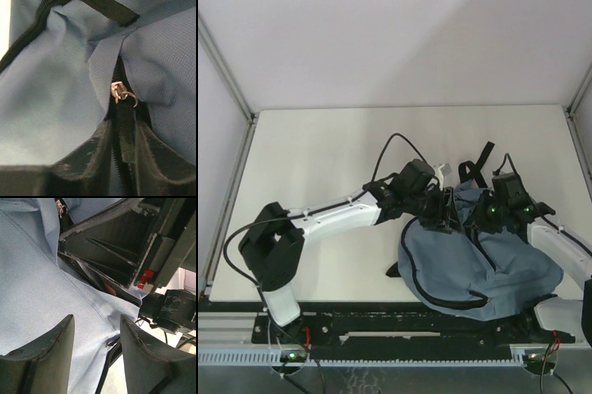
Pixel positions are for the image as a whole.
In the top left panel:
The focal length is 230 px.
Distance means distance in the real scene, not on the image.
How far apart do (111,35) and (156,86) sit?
4.3 cm

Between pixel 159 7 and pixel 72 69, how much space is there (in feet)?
0.241

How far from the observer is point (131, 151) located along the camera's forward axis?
130 mm

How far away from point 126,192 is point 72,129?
64mm

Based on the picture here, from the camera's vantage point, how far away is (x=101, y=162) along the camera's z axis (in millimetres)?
81

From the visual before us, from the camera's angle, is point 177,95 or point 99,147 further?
point 177,95

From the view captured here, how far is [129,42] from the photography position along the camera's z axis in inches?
5.08

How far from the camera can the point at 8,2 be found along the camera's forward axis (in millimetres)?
272

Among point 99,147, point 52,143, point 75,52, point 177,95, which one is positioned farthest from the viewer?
point 52,143

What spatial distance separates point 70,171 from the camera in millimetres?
72

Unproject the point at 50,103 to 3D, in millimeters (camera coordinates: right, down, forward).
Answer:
(-35, 4, 179)

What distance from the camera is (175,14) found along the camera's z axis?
0.114 m

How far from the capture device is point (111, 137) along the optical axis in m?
0.125

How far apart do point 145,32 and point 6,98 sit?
0.123 metres

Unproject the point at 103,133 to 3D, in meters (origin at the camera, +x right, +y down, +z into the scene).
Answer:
(0.003, 0.018, 0.115)

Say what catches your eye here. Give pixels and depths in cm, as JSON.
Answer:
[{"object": "metal slider", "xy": [118, 91], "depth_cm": 13.0}, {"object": "black zipper pull strap", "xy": [126, 139], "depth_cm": 13.1}]

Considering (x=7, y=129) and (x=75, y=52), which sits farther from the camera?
(x=7, y=129)

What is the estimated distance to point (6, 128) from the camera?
20.0 cm
